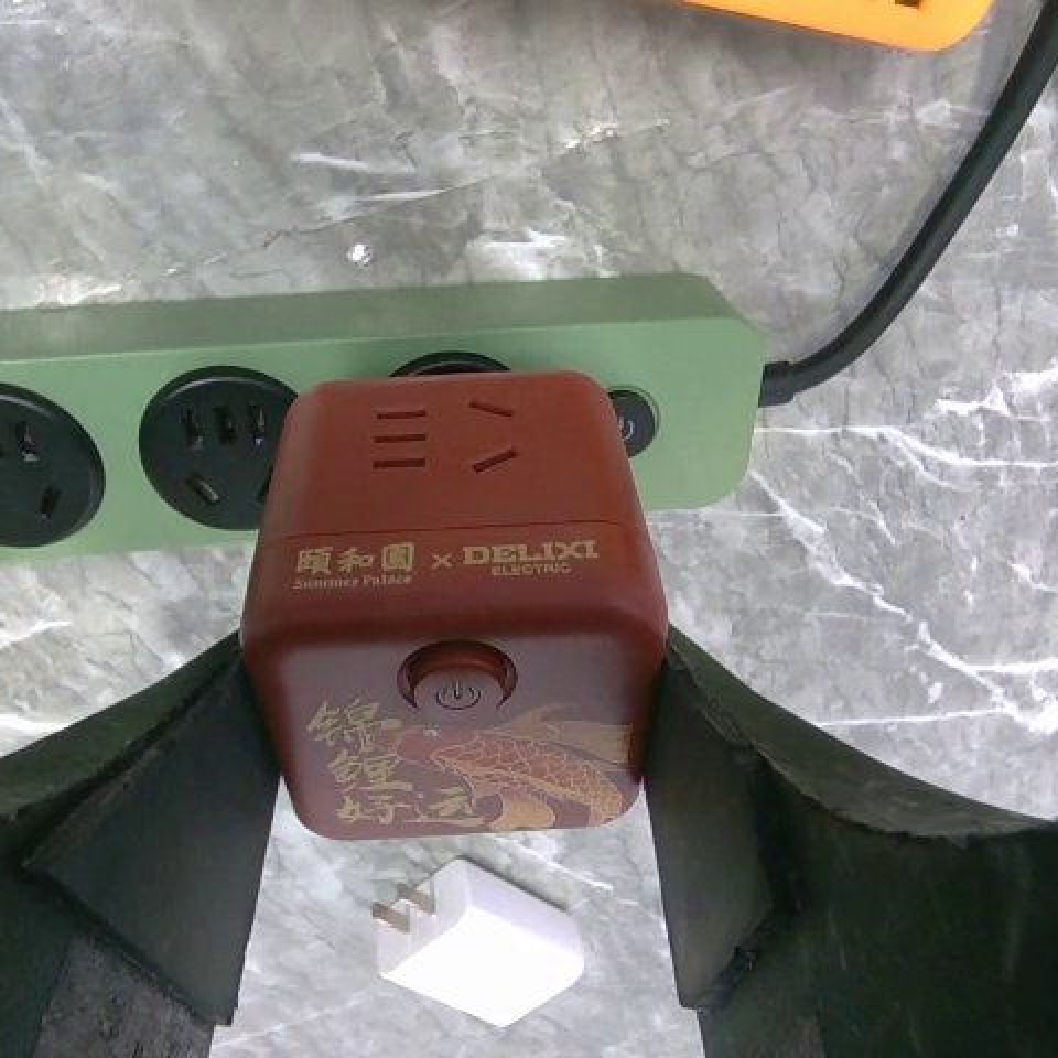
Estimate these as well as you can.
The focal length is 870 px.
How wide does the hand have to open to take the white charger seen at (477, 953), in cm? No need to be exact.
5 cm.
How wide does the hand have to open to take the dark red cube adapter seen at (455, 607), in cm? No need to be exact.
5 cm.
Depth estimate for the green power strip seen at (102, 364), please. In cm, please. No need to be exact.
16 cm.
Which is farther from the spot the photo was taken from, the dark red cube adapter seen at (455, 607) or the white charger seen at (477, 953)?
The white charger.
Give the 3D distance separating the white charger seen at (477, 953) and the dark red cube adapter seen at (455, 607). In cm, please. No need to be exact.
23 cm.
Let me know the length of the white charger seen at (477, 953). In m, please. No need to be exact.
0.07 m.
